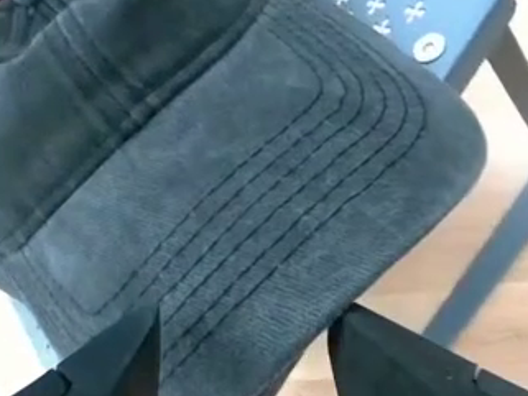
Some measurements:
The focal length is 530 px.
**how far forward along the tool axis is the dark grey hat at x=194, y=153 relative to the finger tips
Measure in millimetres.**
29 millimetres

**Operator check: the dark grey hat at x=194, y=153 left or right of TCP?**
Left

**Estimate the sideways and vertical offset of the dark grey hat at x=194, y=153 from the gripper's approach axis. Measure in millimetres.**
Left by 10 millimetres, then up by 29 millimetres

